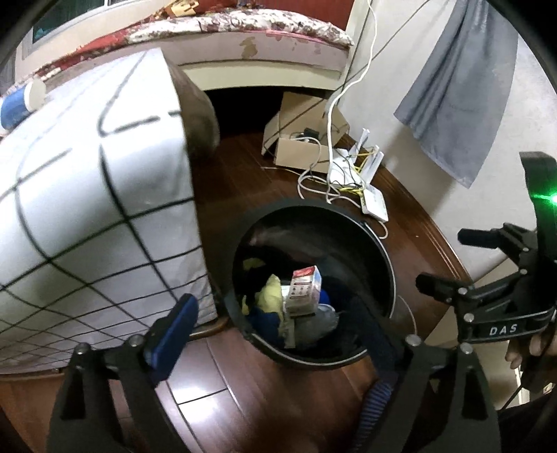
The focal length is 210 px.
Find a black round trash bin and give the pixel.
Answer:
(379, 258)

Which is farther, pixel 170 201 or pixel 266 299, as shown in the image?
pixel 266 299

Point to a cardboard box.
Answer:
(306, 139)

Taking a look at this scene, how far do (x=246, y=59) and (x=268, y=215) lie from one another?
1.832ft

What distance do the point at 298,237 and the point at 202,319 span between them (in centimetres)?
21.9

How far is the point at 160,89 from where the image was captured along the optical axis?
2.75 inches

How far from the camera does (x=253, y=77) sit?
559 millimetres

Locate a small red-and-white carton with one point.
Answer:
(304, 289)

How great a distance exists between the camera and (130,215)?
7.4cm

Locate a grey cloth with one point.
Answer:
(452,87)

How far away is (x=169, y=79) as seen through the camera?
78 mm

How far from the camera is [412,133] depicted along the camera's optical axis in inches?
22.95

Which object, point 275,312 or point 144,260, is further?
point 275,312

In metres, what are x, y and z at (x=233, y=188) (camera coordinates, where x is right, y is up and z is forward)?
(-0.123, 0.156, 0.660)

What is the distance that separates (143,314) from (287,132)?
876mm

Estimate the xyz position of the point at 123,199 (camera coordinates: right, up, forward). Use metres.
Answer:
(-0.056, 0.014, 0.066)

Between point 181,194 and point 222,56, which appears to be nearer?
point 181,194

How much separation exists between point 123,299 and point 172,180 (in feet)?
0.34

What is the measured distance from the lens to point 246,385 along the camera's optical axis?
1.176 ft

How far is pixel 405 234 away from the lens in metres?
0.66

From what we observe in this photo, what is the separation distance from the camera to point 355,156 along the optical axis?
80.7cm

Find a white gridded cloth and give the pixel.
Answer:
(87, 194)
